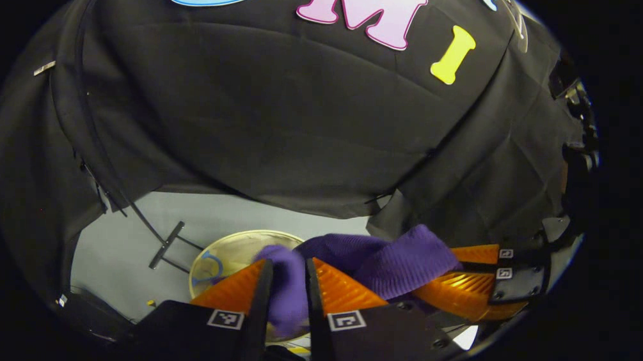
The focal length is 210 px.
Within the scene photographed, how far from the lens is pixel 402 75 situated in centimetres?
46.2

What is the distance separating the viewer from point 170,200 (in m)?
0.68

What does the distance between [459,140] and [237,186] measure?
0.88 meters

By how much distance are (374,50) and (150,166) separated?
871 mm

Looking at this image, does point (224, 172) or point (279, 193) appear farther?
point (279, 193)

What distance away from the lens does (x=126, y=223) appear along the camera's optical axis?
526 millimetres

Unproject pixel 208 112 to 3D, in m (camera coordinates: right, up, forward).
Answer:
(-0.306, 0.211, 0.471)

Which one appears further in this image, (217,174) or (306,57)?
(217,174)

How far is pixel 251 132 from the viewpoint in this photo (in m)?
0.54

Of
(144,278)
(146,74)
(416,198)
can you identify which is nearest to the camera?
(146,74)

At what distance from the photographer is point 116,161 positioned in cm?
51.8

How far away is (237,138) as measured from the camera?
548mm

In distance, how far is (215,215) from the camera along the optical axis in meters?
0.72

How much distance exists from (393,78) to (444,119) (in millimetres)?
279

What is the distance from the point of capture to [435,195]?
0.76 m

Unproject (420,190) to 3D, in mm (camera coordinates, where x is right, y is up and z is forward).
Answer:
(420, -52, 798)

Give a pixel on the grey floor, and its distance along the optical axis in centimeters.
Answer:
(138,232), 53.4 centimeters

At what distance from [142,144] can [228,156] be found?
342 millimetres
